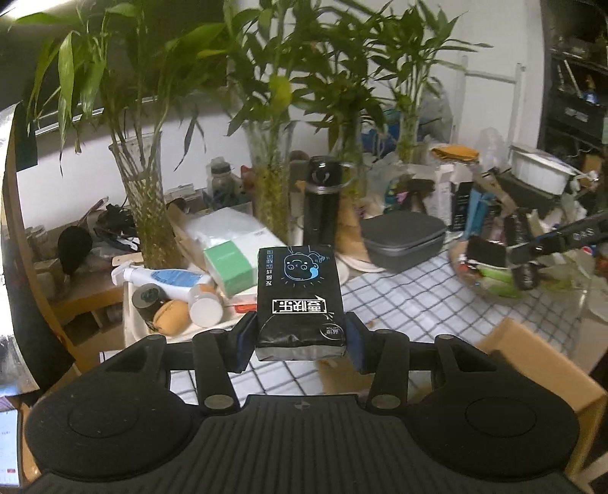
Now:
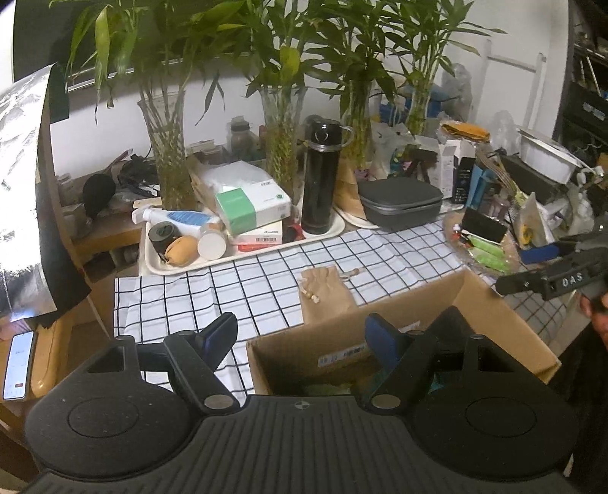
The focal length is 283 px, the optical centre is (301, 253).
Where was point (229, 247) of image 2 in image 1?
[225, 310]
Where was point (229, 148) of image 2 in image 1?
[211, 192]
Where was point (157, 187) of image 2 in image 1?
[136, 240]
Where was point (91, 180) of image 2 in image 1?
[66, 233]
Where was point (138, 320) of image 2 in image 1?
hidden
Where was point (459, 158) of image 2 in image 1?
[456, 184]
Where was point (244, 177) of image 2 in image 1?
[233, 227]
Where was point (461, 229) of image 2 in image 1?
[467, 259]
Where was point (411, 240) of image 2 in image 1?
[420, 279]
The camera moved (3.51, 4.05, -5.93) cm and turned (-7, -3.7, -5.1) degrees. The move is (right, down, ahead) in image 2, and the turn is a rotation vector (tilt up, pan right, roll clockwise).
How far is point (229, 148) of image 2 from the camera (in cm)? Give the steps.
Match in image 1: (211, 192)
Lens distortion: too large to triangulate
Depth by eye ≈ 94.4 cm
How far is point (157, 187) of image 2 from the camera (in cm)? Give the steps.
Match in image 1: (136, 240)
Lens distortion: too large to triangulate
Depth by eye ≈ 74.0 cm
